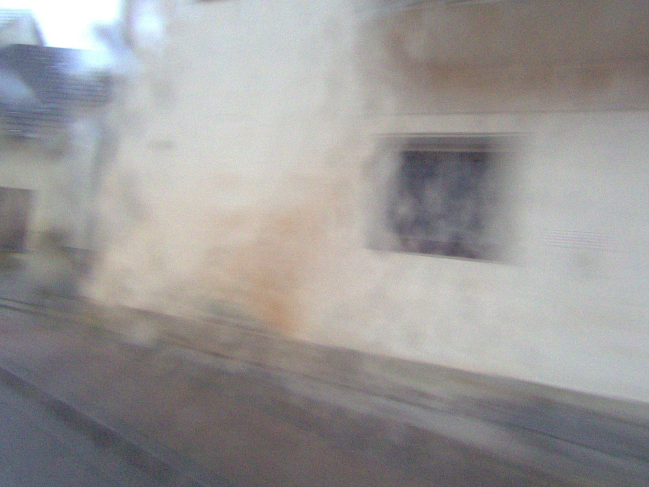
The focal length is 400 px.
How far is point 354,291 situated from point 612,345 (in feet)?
7.83

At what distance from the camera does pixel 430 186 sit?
4392mm

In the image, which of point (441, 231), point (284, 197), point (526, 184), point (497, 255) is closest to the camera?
point (526, 184)

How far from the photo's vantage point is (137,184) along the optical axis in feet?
17.8

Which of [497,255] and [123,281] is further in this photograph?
[123,281]

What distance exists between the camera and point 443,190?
435 centimetres

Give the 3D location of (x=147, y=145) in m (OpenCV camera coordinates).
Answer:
(-2.33, -1.24, 5.40)

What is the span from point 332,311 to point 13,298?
5.51 metres

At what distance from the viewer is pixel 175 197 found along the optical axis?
519 centimetres

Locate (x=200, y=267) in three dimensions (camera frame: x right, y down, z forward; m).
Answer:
(-1.52, 0.28, 4.97)

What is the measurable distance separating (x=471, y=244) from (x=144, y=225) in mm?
4102

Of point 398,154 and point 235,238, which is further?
point 235,238

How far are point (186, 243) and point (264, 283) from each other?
3.95ft

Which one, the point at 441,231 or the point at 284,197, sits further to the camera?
the point at 284,197

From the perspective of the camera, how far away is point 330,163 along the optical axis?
14.6 feet

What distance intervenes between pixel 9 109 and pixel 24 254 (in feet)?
15.3

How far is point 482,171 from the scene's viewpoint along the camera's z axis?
13.8 ft

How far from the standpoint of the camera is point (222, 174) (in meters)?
4.97

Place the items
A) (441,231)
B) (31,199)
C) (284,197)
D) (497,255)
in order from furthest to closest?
(31,199) → (284,197) → (441,231) → (497,255)

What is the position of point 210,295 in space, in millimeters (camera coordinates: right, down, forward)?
(-1377, 604, 4886)

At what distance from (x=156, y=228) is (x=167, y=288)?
30.4 inches

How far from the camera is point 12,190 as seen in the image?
11872 mm

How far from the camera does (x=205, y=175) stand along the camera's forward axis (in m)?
5.05
